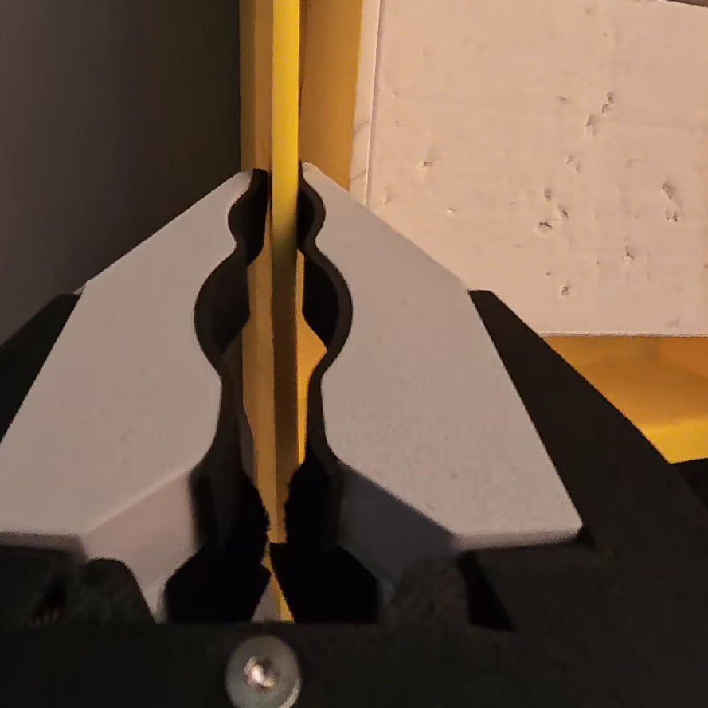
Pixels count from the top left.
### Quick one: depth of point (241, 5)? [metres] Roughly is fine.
0.18

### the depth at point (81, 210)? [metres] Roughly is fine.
0.19

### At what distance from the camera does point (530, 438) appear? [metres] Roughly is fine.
0.08

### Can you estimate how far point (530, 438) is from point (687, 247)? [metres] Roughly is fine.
0.17

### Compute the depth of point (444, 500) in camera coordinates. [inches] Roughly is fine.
3

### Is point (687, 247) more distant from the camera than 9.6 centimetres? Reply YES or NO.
YES

